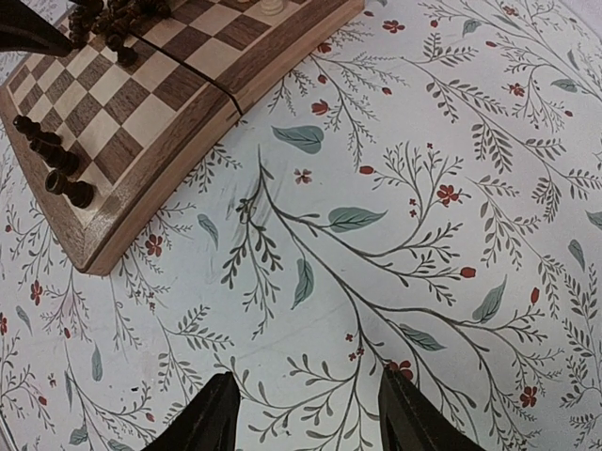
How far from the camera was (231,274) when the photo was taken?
0.584 ft

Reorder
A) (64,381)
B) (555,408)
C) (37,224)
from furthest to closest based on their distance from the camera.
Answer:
1. (37,224)
2. (64,381)
3. (555,408)

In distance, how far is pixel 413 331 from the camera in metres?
0.161

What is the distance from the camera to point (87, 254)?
0.164 metres

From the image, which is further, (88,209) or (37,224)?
(37,224)

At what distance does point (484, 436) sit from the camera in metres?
0.140

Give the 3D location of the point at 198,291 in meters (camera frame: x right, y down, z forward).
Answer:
(-0.060, 0.040, 0.177)

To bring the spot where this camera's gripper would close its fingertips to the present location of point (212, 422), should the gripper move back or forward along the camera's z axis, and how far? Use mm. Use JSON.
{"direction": "back", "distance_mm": 21}

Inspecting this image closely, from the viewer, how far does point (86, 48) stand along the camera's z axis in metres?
0.212

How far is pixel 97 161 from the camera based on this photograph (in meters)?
0.178

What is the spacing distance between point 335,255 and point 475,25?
227 mm

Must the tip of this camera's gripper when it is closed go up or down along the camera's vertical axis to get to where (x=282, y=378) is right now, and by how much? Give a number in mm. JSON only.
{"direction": "down", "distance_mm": 32}

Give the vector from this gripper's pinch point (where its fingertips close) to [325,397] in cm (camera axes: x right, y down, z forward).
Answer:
(1.2, 4.3, 6.3)

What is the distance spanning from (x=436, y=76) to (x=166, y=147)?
0.611 feet

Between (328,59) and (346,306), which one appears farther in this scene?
(328,59)

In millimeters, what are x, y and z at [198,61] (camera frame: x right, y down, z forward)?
(-69, -108, 187)

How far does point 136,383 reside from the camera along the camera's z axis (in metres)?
0.167

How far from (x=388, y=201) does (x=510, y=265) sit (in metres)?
0.085

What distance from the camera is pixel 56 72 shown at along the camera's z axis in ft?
0.691

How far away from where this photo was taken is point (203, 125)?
17.7cm

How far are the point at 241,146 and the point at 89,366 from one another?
184 mm

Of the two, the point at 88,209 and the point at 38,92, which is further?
the point at 38,92

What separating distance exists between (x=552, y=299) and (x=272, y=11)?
0.266 meters

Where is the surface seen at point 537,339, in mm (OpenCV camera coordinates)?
(143, 71, 150)

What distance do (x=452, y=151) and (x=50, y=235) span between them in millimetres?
297

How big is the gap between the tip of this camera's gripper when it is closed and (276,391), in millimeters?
79

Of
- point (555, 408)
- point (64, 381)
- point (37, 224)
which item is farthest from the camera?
point (37, 224)
